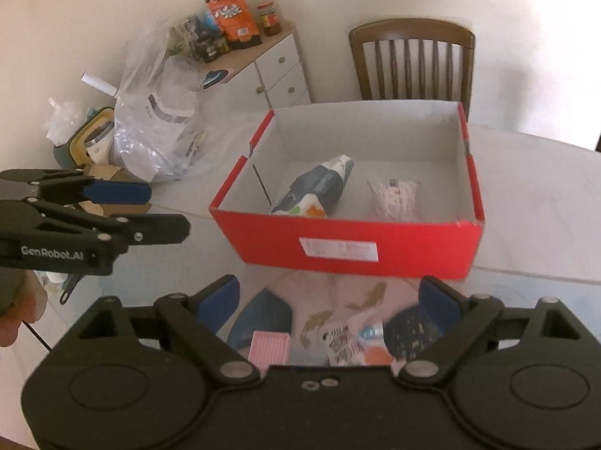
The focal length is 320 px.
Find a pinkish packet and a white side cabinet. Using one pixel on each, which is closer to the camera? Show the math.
Pinkish packet: at (394, 194), depth ≈ 37.4 cm
White side cabinet: at (274, 74), depth ≈ 106.7 cm
Depths: 37.4 < 106.7
Closer: pinkish packet
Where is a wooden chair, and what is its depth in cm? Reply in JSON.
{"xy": [413, 57], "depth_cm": 105.1}
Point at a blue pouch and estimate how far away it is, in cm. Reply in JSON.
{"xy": [266, 318], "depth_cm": 34.5}
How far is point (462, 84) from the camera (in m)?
1.003
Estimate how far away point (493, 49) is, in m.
0.908
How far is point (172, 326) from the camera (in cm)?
7.0
